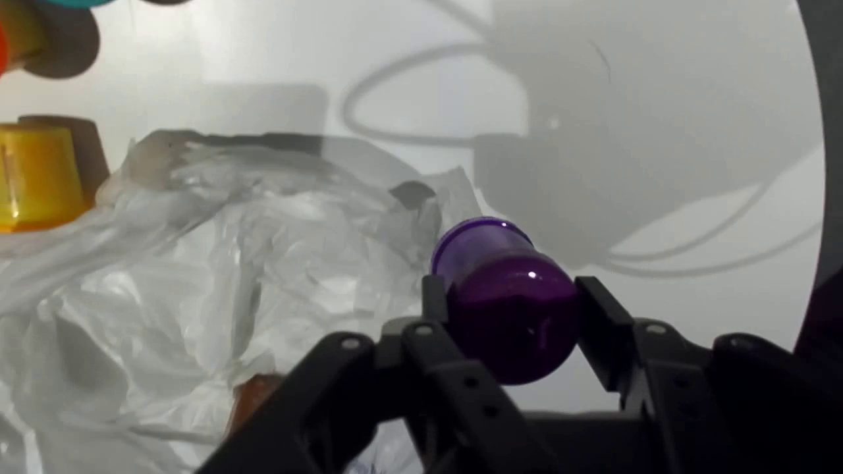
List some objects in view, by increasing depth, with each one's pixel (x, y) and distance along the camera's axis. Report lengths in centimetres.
1. yellow plastic bottle: [41, 189]; 24.7 cm
2. white plastic bag: [129, 328]; 30.9 cm

